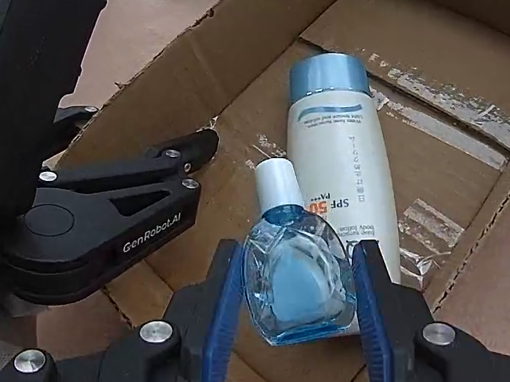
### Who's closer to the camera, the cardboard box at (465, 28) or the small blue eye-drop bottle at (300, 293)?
the small blue eye-drop bottle

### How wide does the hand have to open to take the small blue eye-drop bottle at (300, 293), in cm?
2.7 centimeters

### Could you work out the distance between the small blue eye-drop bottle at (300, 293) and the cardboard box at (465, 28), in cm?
21.5 centimeters

